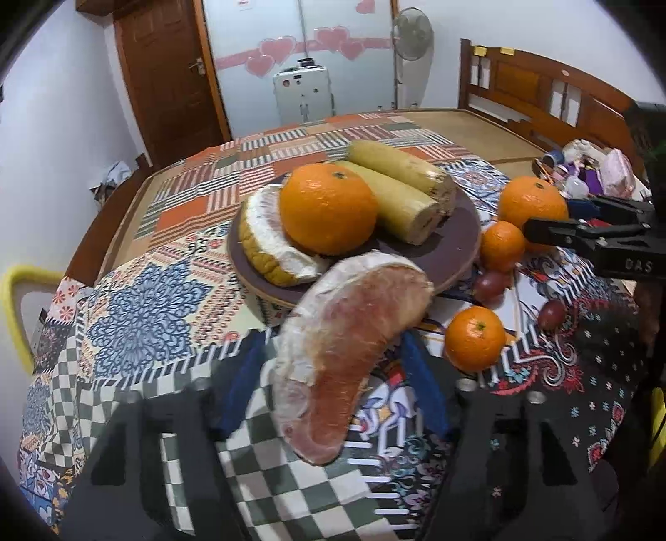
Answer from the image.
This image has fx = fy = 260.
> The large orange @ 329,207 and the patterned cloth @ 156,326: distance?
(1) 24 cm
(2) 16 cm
2
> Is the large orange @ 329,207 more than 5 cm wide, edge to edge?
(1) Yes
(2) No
1
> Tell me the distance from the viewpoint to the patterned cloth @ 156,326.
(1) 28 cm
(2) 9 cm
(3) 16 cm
3
